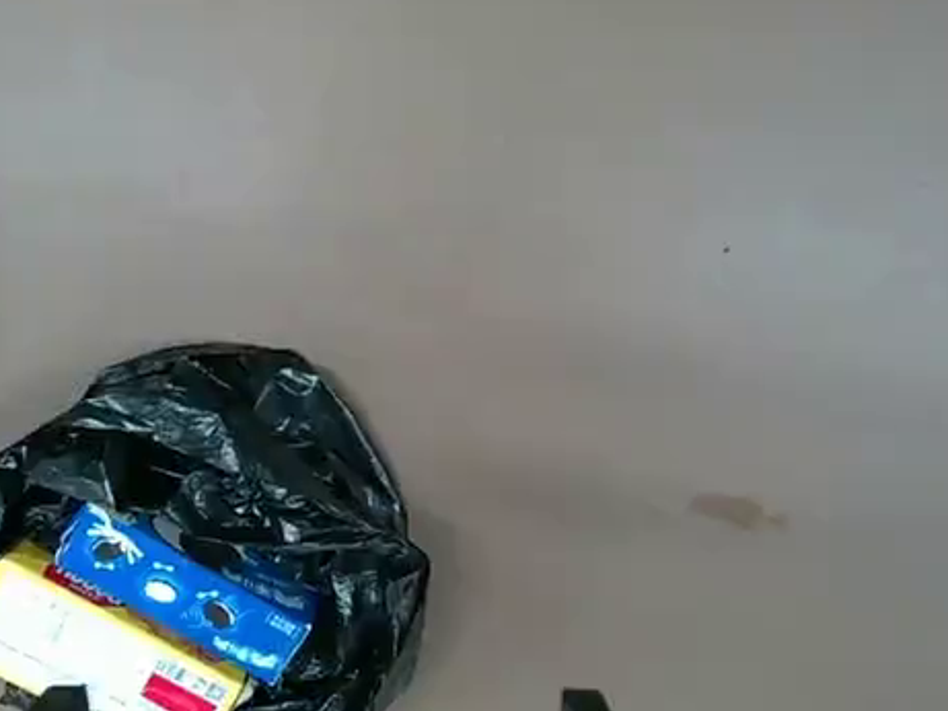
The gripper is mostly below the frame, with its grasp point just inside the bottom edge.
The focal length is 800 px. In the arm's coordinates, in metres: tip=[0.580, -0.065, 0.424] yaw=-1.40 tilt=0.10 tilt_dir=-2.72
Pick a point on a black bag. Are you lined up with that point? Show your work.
Black bag: pixel (249, 432)
Going straight down, the gripper lands at: (354, 381)
Error right in the picture ≈ -0.063 m
Error up in the picture ≈ -0.019 m
Picture right, in the arm's axes = (cos(yaw), sin(yaw)) = (cos(-1.40), sin(-1.40)) = (0.170, -0.985)
Picture up, in the arm's axes = (-sin(yaw), cos(yaw)) = (0.985, 0.170)
Move = error right × picture right + error up × picture up = -0.063 × (0.170, -0.985) + (-0.019) × (0.985, 0.170) = (-0.029, 0.059) m
New position = tip + move = (0.580, -0.065) + (-0.029, 0.059) = (0.551, -0.006) m
Length of the move = √((-0.029)² + 0.059²) = 0.066 m
Lined up (within 0.02 m)? 0.066 ≥ 0.02, so no
